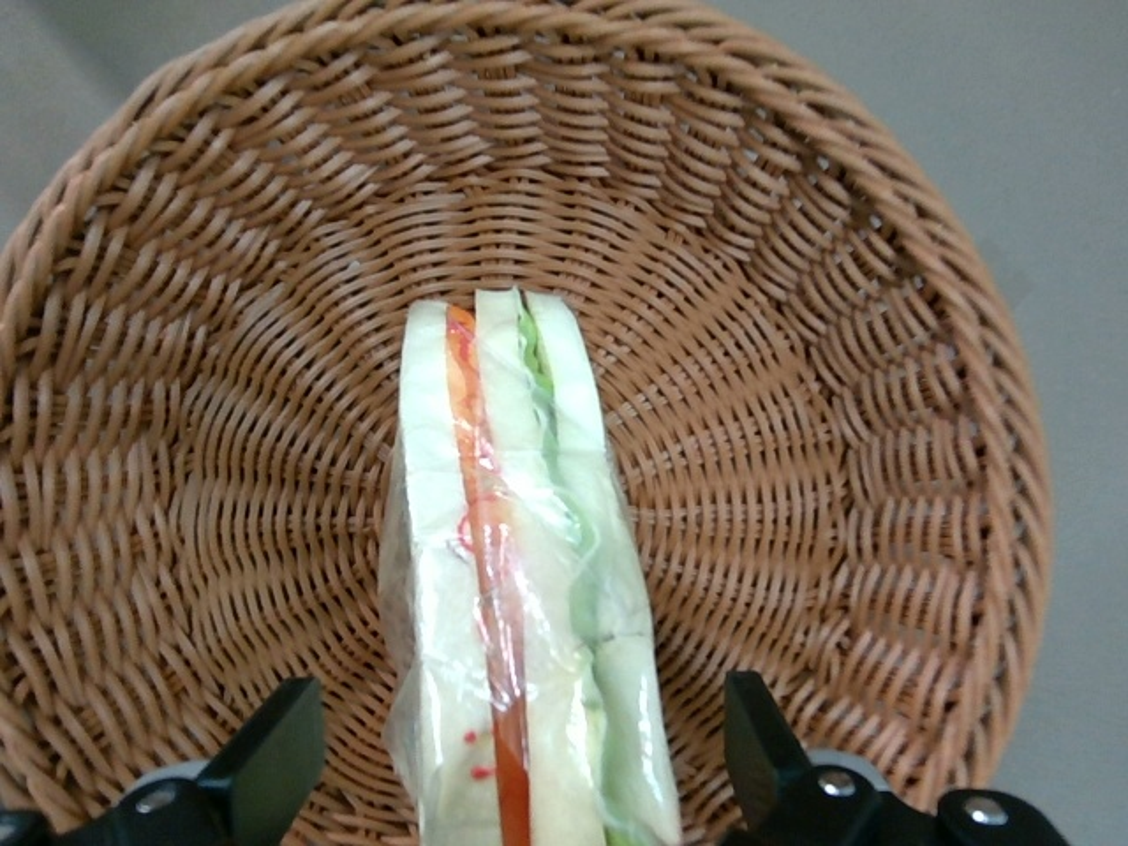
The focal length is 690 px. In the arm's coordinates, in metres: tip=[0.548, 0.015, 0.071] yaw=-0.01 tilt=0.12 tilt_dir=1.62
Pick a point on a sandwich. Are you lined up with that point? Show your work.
Sandwich: at (519, 615)
Going straight down, the gripper lands at: (518, 652)
Gap right in the picture: about 0.003 m
Gap up in the picture: about 0.019 m
Picture right, in the arm's axes = (cos(yaw), sin(yaw)) = (cos(-0.01), sin(-0.01)) = (1.000, -0.010)
Picture up, in the arm's axes = (-sin(yaw), cos(yaw)) = (0.010, 1.000)
Move = gap right * picture right + gap up * picture up = 0.003 * (1.000, -0.010) + 0.019 * (0.010, 1.000) = (0.003, 0.019) m
Target = tip + move = (0.548, 0.015) + (0.003, 0.019) = (0.551, 0.034) m
Distance to move = sqrt(0.003^2 + 0.019^2) = 0.019 m
Lined up (within 0.02 m)? 0.019 < 0.02, so yes
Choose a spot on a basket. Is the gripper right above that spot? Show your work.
Basket: at (829, 355)
Going straight down, the gripper lands at: (518, 652)
Gap right in the picture: about 0.094 m
Gap up in the picture: about 0.074 m
Picture right, in the arm's axes = (cos(yaw), sin(yaw)) = (cos(-0.01), sin(-0.01)) = (1.000, -0.010)
Picture up, in the arm's axes = (-sin(yaw), cos(yaw)) = (0.010, 1.000)
Move = gap right * picture right + gap up * picture up = 0.094 * (1.000, -0.010) + 0.074 * (0.010, 1.000) = (0.095, 0.073) m
Target = tip + move = (0.548, 0.015) + (0.095, 0.073) = (0.643, 0.088) m
Distance to move = sqrt(0.095^2 + 0.073^2) = 0.120 m
Lined up (within 0.02 m)? 0.120 >= 0.02, so no
